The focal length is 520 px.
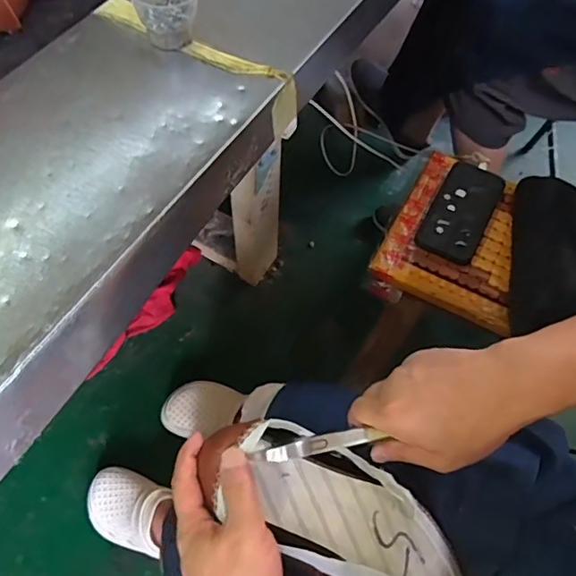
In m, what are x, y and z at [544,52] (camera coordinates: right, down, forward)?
(0.413, -0.380, 0.830)

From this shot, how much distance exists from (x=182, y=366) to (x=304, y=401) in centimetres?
59.3

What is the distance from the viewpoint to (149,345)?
1104 mm

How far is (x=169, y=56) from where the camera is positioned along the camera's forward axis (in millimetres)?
506

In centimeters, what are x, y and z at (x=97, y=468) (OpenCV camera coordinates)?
(-35.1, 33.3, 95.4)

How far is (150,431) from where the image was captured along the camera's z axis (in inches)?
42.42

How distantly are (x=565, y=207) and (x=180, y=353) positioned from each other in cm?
78.3

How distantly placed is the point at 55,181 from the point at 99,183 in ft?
0.12

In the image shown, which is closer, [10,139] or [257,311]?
[10,139]

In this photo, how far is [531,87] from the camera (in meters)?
0.88

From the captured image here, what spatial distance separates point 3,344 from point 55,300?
0.148ft

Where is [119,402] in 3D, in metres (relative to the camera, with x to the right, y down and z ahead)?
(-0.348, 0.235, 1.065)

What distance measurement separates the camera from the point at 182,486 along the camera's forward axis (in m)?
0.39

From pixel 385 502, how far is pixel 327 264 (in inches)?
33.98

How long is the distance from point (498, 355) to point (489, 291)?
0.33 meters

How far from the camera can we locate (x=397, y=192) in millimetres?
1373

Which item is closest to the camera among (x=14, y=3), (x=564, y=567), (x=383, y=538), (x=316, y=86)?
(x=564, y=567)

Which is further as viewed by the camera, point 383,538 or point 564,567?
point 383,538

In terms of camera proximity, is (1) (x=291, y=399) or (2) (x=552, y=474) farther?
(1) (x=291, y=399)

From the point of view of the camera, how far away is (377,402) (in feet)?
1.24

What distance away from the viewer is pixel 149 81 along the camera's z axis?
489mm

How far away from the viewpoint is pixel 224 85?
48.6cm

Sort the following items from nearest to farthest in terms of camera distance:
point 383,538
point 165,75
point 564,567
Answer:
point 564,567, point 383,538, point 165,75
